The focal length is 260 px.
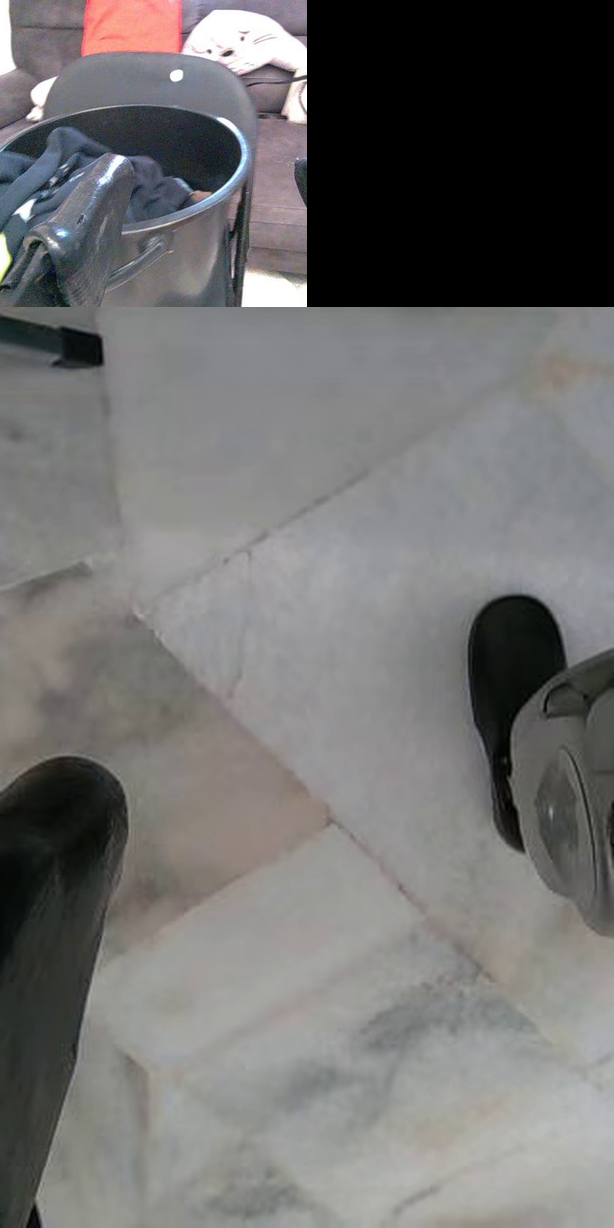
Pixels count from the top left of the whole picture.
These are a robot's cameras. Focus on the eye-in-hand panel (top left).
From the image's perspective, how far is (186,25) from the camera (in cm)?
102.4

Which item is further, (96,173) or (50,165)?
(50,165)

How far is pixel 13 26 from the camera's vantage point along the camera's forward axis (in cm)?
120.4

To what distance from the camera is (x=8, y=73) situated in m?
1.151

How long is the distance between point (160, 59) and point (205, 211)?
1.221 ft

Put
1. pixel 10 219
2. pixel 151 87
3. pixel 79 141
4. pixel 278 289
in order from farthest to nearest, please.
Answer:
1. pixel 278 289
2. pixel 151 87
3. pixel 79 141
4. pixel 10 219

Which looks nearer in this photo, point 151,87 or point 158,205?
point 158,205

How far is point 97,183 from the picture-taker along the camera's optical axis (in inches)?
3.05

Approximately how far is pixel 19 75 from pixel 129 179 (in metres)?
1.241

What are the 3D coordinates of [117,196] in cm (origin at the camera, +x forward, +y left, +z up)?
(8.6, 1.1, -1.4)

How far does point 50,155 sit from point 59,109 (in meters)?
0.284

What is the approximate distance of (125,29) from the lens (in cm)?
95.6

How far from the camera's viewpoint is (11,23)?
1.204 m

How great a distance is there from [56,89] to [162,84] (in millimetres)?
226

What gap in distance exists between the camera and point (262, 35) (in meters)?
0.844

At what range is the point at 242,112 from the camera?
45.4 cm

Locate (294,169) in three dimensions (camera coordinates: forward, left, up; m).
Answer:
(0.101, -0.058, -0.006)
